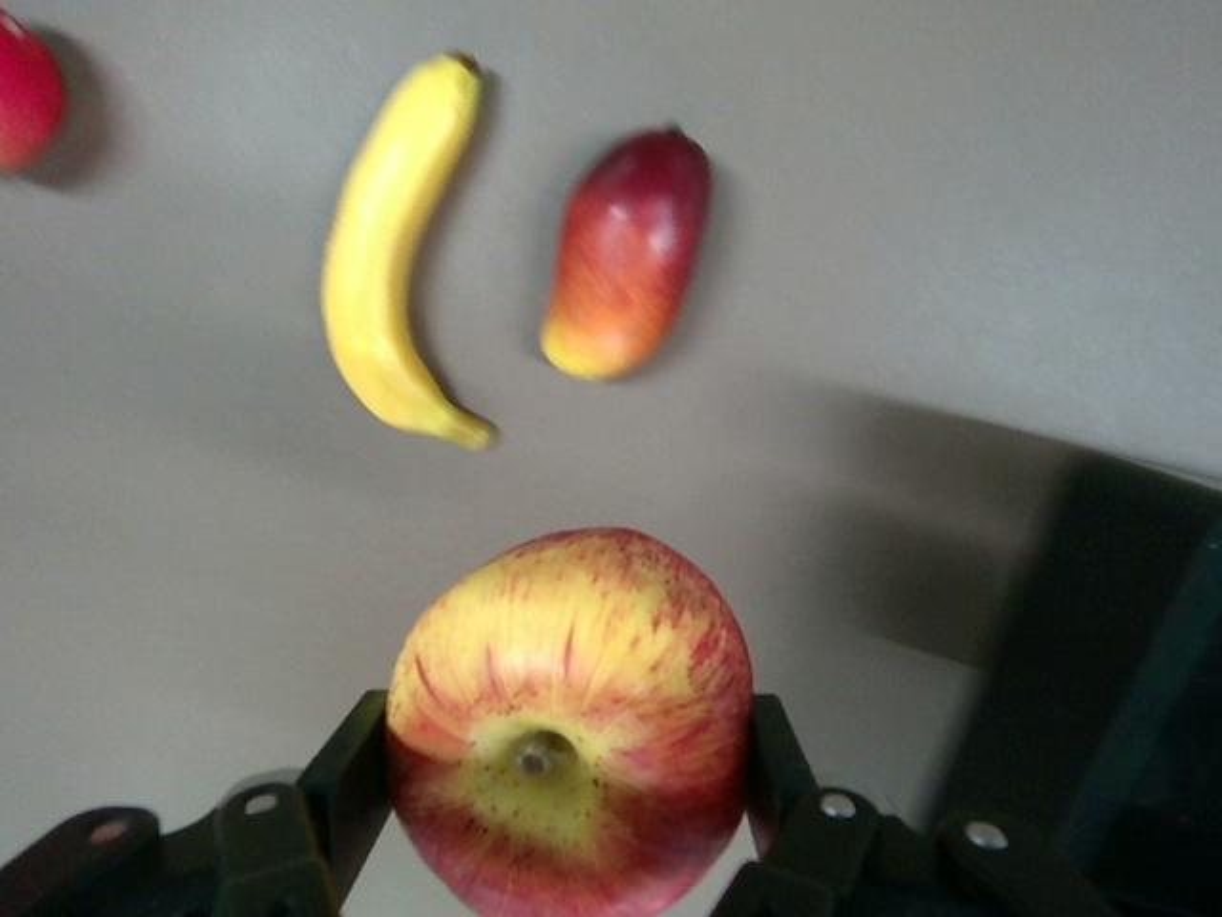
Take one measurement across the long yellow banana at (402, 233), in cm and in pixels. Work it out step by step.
Actual span ≈ 16.6 cm
Edges: (397, 84), (409, 428)
Apparent span = √((409 - 397)² + (428 - 84)²) = 344 px
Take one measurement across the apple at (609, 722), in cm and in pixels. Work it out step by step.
Actual span ≈ 6.4 cm
Edges: (388, 722), (747, 722)
Apparent span = 747 - 388 = 359 px
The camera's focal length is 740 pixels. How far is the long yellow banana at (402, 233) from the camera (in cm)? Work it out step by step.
Depth = focal length × actual span / apparent span = 740 × 16.6 / 344 = 35.7 cm
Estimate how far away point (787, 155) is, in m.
0.365
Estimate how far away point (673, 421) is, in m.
0.402
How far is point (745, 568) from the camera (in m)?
0.418
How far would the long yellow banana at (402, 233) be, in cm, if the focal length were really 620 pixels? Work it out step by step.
Depth = focal length × actual span / apparent span = 620 × 16.6 / 344 = 29.9 cm
